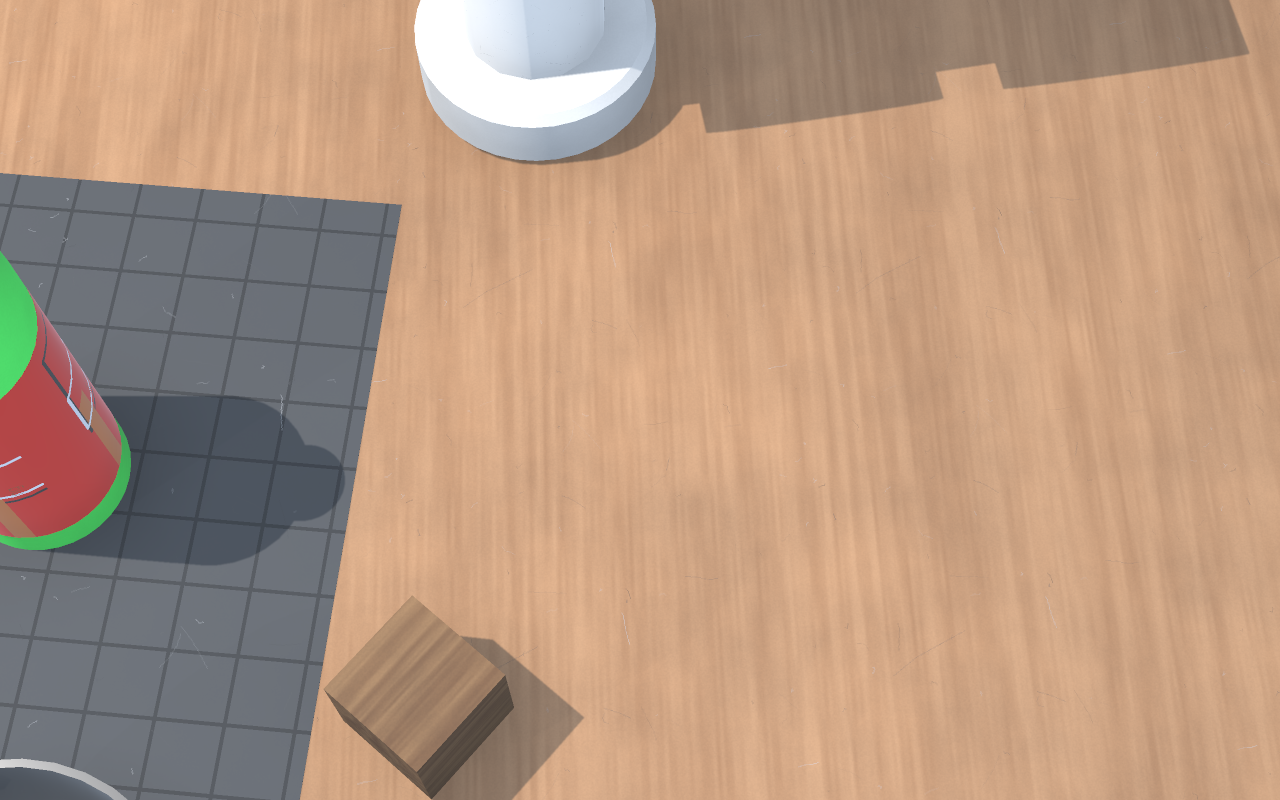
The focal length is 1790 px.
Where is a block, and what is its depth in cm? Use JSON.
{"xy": [421, 696], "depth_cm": 66.3}
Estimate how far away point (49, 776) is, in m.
0.650
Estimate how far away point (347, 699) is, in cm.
66.3
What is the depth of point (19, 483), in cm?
67.8
